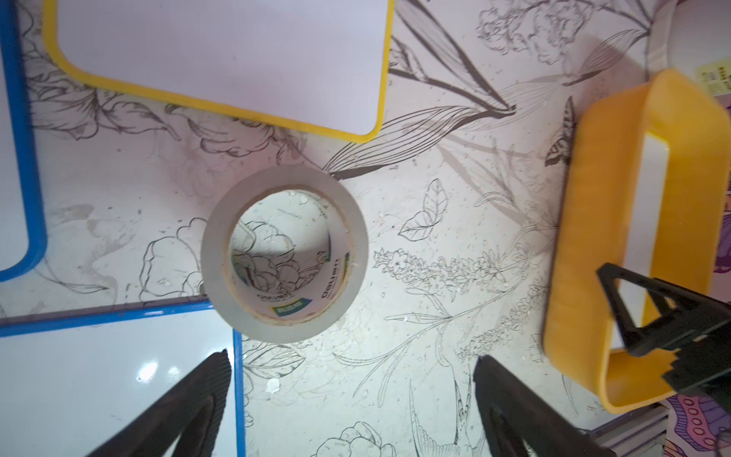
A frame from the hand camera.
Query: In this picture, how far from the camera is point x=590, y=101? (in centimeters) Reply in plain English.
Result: Measured from the camera, point x=590, y=101 is 33.8 centimeters away.
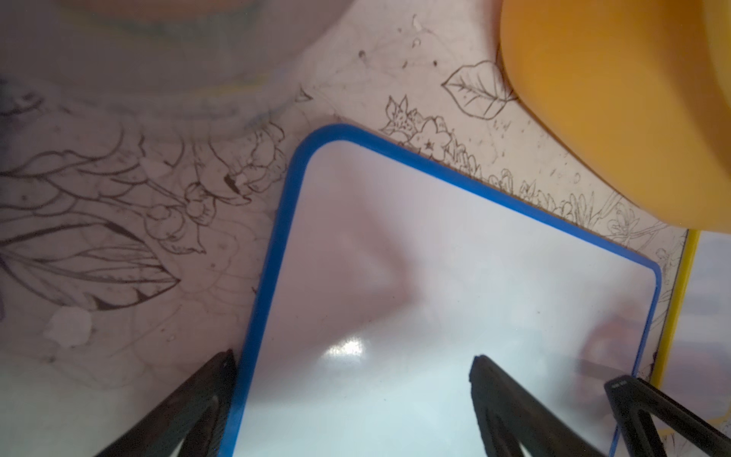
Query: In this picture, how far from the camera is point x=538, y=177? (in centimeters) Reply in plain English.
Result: Measured from the camera, point x=538, y=177 is 13.6 centimeters away.
